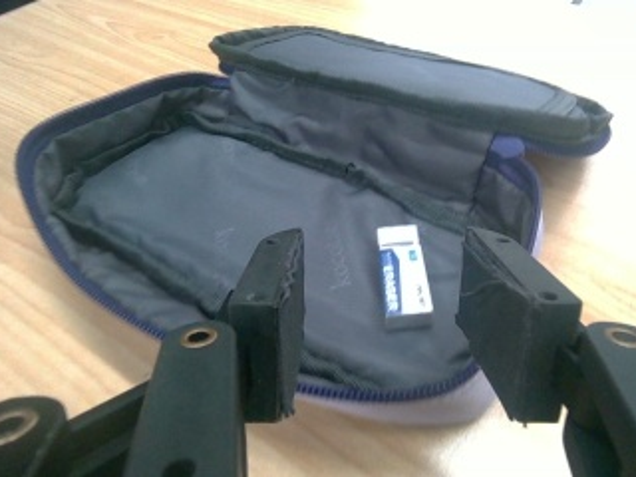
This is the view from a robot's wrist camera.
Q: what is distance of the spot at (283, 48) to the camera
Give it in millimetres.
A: In camera coordinates, the spot at (283, 48) has a depth of 266 millimeters.
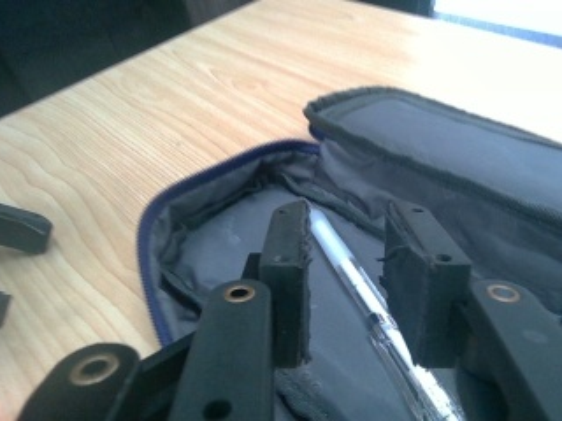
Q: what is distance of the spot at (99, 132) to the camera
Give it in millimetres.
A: In camera coordinates, the spot at (99, 132) has a depth of 338 millimeters.
